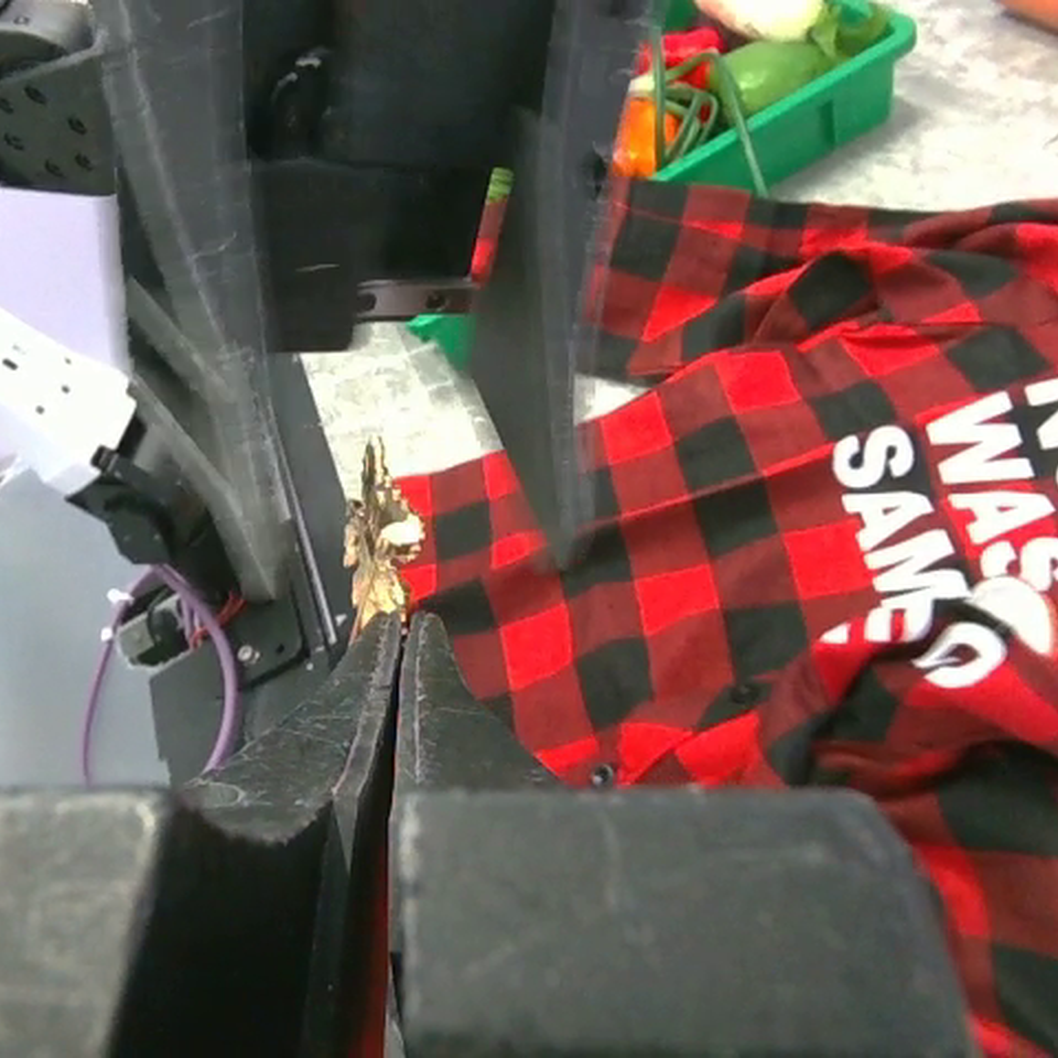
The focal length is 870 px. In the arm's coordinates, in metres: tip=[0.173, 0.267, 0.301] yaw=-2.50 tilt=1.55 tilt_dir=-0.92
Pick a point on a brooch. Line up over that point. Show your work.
Brooch: at (380, 541)
Where the gripper would land: (711, 961)
Gap right in the image: about -0.001 m
Gap up in the image: about 0.013 m
Image right, in the arm's axes = (cos(yaw), sin(yaw)) = (cos(-2.50), sin(-2.50)) = (-0.801, -0.598)
Image up, in the arm's axes = (-sin(yaw), cos(yaw)) = (0.598, -0.801)
Move = gap right * image right + gap up * image up = -0.001 * (-0.801, -0.598) + 0.013 * (0.598, -0.801) = (0.009, -0.010) m
Target = tip + move = (0.173, 0.267) + (0.009, -0.010) = (0.182, 0.257) m
Distance to move = sqrt(0.009^2 + (-0.010)^2) = 0.013 m
Lined up to begin with (within 0.02 m)? 0.013 < 0.02, so yes
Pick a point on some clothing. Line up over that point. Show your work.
Clothing: at (750, 441)
Where the gripper would land: (711, 961)
Gap right in the image: about 0.070 m
Gap up in the image: about 0.255 m
Image right, in the arm's axes = (cos(yaw), sin(yaw)) = (cos(-2.50), sin(-2.50)) = (-0.801, -0.598)
Image up, in the arm's axes = (-sin(yaw), cos(yaw)) = (0.598, -0.801)
Move = gap right * image right + gap up * image up = 0.070 * (-0.801, -0.598) + 0.255 * (0.598, -0.801) = (0.096, -0.246) m
Target = tip + move = (0.173, 0.267) + (0.096, -0.246) = (0.269, 0.021) m
Distance to move = sqrt(0.096^2 + (-0.246)^2) = 0.264 m
Lined up to begin with (within 0.02 m)? 0.264 >= 0.02, so no
